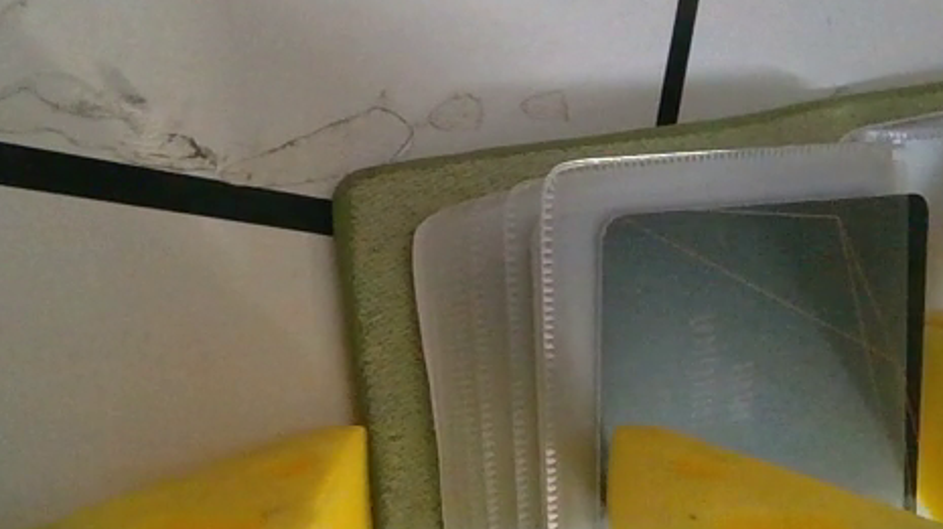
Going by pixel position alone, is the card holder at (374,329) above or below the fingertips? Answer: Above.
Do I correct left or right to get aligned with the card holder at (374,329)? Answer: Left.
